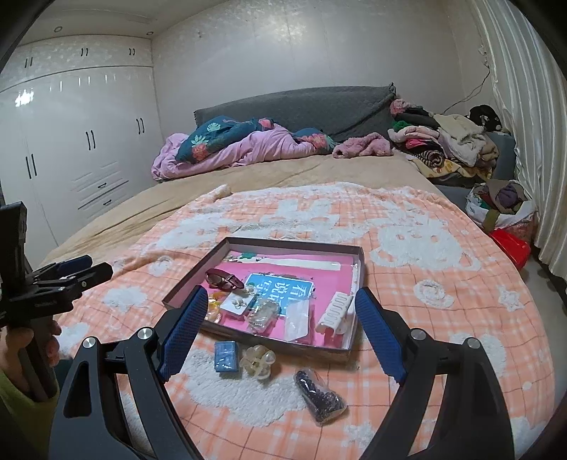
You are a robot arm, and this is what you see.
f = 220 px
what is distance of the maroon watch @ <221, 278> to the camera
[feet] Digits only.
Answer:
1.3
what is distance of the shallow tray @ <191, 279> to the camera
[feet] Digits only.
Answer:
1.3
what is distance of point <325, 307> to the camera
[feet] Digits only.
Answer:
1.1
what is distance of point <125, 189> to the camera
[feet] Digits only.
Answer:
6.7
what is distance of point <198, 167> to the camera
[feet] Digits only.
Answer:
5.0
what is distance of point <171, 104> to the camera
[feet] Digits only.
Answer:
7.4
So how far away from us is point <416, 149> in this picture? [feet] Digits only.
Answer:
4.3
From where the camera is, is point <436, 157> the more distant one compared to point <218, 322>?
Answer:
Yes
